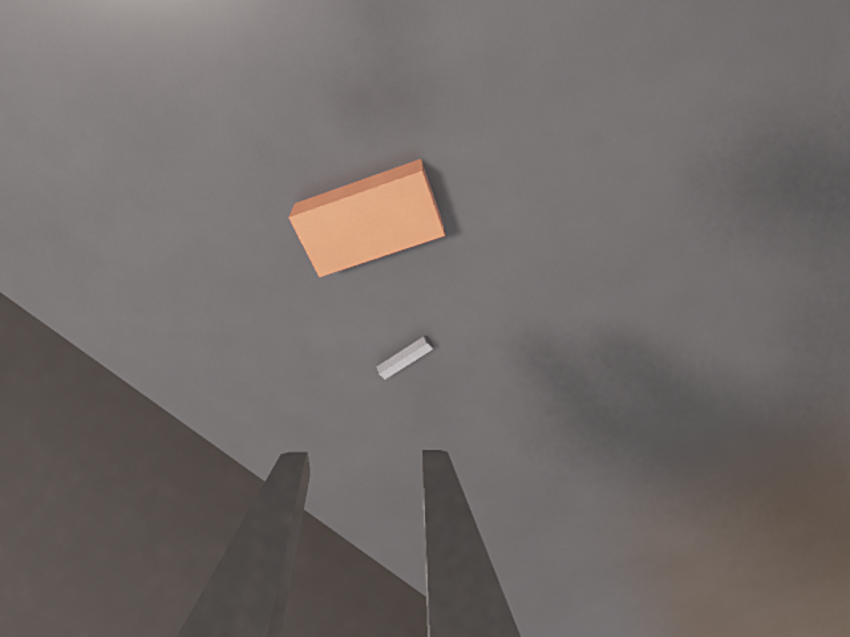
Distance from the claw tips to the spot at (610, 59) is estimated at 7.7 inches.
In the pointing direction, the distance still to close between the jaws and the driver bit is 5.8 inches.
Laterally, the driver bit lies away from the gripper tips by 0.3 inches right.
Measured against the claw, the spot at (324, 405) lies left.
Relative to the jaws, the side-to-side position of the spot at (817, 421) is 10.8 inches right.
